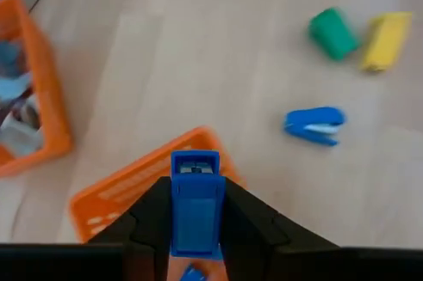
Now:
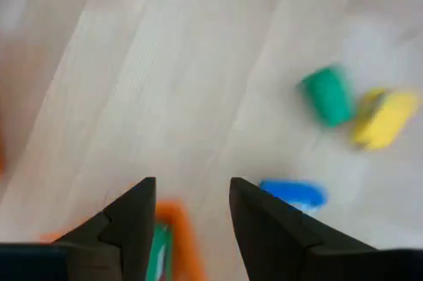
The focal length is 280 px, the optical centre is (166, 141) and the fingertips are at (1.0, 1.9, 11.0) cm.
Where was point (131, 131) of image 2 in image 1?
[170, 97]
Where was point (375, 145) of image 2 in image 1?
[380, 67]
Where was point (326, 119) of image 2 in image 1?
[333, 52]
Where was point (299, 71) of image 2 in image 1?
[303, 21]
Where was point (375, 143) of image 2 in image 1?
[381, 62]
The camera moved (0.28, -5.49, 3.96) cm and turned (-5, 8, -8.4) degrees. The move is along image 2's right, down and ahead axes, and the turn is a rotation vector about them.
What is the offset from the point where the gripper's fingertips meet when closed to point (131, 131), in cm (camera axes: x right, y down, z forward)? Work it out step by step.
Match in image 1: (170, 97)
Lens distortion: small
Corrected for the turn = (170, 97) rotated by (5, -8, 8.4) degrees = (139, 69)
Disparity in y = 69 − 131 = -62 px
Pixels from centre = 69 − 141 = -72 px
Depth = (focal length × move down − pixels from centre × move ahead) / disparity = (280 × (-5.49) − (-72) × 3.96) / (-62) = (-1537.2 − (-285.12)) / (-62) = -1252.08 / (-62) = 20.2 cm
Right of the camera = (x − centre x) × depth / focal length = (131 − 166) × 20.2 / 280 = -2.5 cm
Down from the camera = (y − centre y) × depth / focal length = (131 − 141) × 20.2 / 280 = -0.7 cm
Offset = (right, down, depth) − fingertips = (-2.5, -0.7, 20.2) − (1.0, 1.9, 11.0) = (-3.5, -2.6, 9.2) cm
Would the fingertips close on that exact spot? no
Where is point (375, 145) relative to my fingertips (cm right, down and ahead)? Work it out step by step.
Match in image 1: (380, 67)
Lens distortion: small
Corrected for the turn = (380, 67) rotated by (5, -8, 8.4) degrees = (337, 76)
Disparity in y = 76 − 145 = -69 px
Pixels from centre = 76 − 141 = -65 px
Depth = (focal length × move down − pixels from centre × move ahead) / disparity = (280 × (-5.49) − (-65) × 3.96) / (-69) = (-1537.2 − (-257.4)) / (-69) = -1279.8 / (-69) = 18.5 cm
Right of the camera ≈ 14.0 cm
Down from the camera ≈ 0.3 cm
Offset = (right, down, depth) − fingertips = (14.0, 0.3, 18.5) − (1.0, 1.9, 11.0) = (13.0, -1.6, 7.5) cm
Would the fingertips close on that exact spot? no
